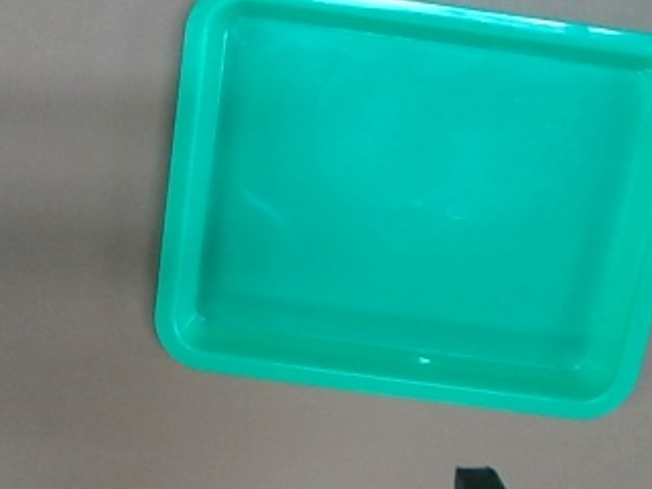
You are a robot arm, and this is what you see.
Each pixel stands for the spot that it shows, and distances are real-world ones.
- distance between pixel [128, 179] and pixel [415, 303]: 22 cm
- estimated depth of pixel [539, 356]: 58 cm
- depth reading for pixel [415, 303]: 56 cm
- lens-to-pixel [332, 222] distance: 54 cm
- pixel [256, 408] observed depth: 58 cm
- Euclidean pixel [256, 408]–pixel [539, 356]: 21 cm
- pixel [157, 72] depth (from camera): 51 cm
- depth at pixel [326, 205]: 54 cm
